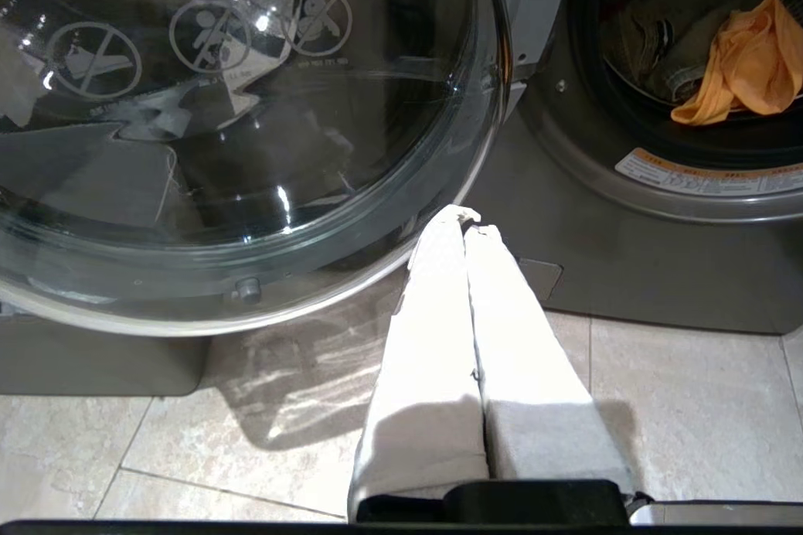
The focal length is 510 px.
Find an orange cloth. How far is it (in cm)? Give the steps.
Pixel: (753, 72)
Edge pixels: (710, 49), (794, 97)
Size in pixels = √((794 − 710)² + (97 − 49)²) = 97 px
True size ≈ 11.4 cm
Distance = focal length × true size ÷ size in pixels = 510 × 11.4 ÷ 97 = 59.9 cm
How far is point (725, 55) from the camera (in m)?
0.615
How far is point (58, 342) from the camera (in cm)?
61.9
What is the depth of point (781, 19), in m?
0.594
